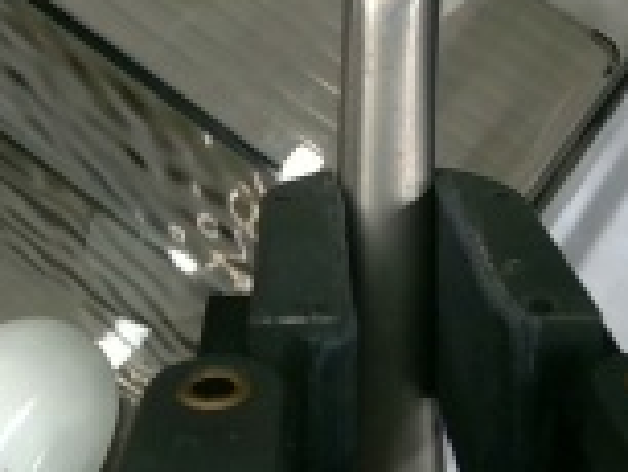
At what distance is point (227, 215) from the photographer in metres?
0.184

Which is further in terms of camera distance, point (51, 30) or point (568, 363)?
point (51, 30)

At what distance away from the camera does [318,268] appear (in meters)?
0.079

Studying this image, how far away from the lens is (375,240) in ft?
0.293

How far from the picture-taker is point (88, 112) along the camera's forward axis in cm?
19.9

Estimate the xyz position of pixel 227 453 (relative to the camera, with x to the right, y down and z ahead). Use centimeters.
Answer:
(-0.6, 1.5, 6.2)

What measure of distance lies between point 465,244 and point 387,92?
0.017m

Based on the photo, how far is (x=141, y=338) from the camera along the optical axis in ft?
0.753

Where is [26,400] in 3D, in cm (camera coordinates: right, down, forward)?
(-6.5, 3.7, 20.2)

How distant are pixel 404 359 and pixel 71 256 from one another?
0.468ft

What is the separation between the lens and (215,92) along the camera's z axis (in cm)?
26.3

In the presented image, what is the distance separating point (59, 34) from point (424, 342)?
0.119m

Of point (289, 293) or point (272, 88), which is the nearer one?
point (289, 293)

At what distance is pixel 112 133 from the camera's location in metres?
0.198

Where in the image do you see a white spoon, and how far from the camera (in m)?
(18, 412), 0.200 m

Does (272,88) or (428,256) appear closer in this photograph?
(428,256)

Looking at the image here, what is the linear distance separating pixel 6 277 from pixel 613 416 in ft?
0.640

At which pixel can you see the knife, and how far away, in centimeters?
[387,2], 8.7 centimeters

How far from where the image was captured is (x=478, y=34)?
286 millimetres
